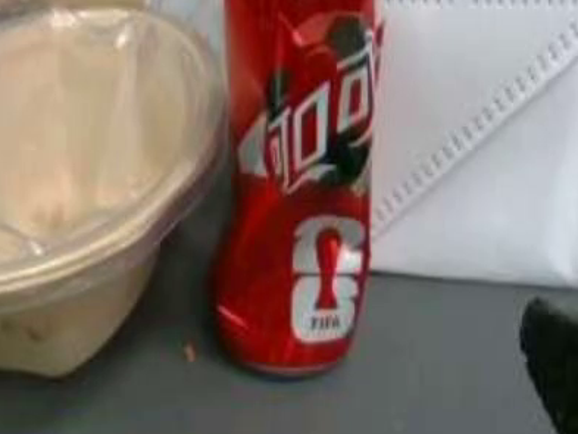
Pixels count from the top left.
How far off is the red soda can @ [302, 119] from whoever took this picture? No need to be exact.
Somewhere near 246 mm.
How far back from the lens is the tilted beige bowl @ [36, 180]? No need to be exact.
Approximately 316 mm.
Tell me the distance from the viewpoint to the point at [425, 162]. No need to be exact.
319 mm or so.
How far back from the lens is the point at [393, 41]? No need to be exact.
The camera is 300 mm from the point at [393, 41].
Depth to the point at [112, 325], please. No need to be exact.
About 271 mm.
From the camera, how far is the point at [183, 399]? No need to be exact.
273 mm.
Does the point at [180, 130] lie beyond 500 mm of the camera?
No
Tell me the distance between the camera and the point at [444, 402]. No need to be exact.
Looks like 281 mm.
